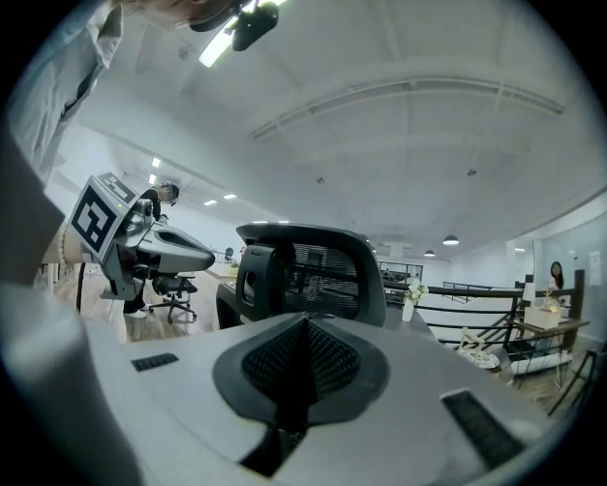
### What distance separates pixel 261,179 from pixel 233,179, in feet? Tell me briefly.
Looks like 2.1 feet.

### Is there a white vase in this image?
Yes.

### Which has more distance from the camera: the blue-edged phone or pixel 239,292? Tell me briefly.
This image doesn't seem to have a blue-edged phone in it.

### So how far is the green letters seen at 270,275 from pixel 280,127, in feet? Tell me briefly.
No green letters in view, so I can't say.

